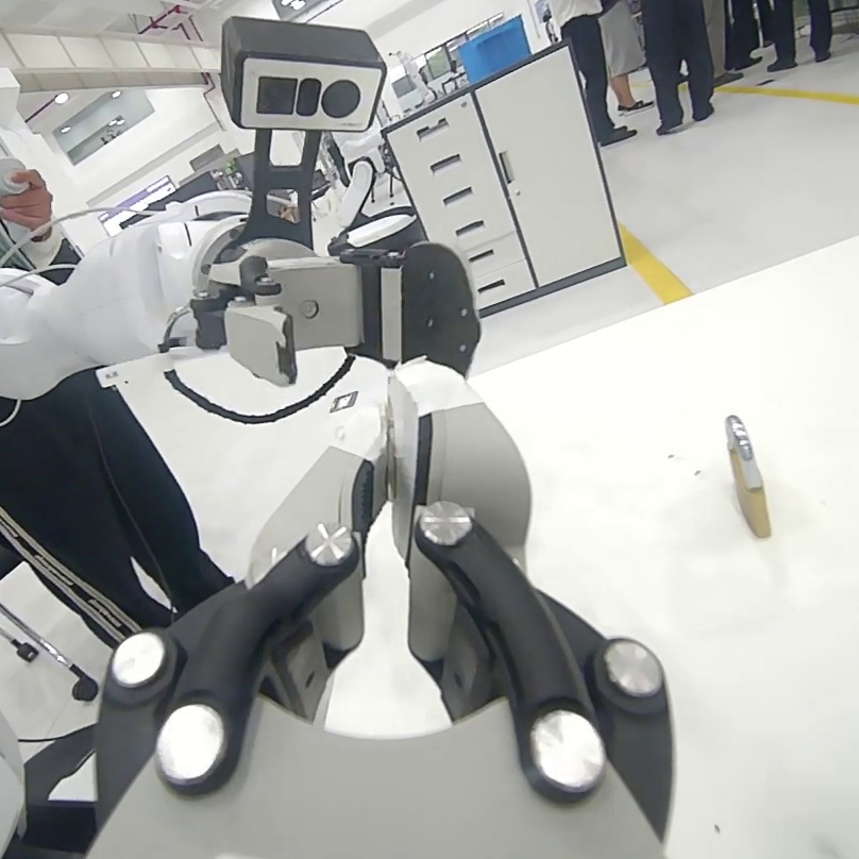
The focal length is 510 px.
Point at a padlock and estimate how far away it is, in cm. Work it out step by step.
Pixel: (750, 479)
Edges: (735, 416), (760, 538)
Size in pixels = √((760 - 735)² + (538 - 416)²) = 125 px
Real size ≈ 6.8 cm
Depth = focal length · real size / size in pixels = 510 · 6.8 / 125 = 27.7 cm
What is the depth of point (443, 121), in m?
1.912
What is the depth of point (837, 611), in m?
0.218
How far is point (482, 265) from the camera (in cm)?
219.6
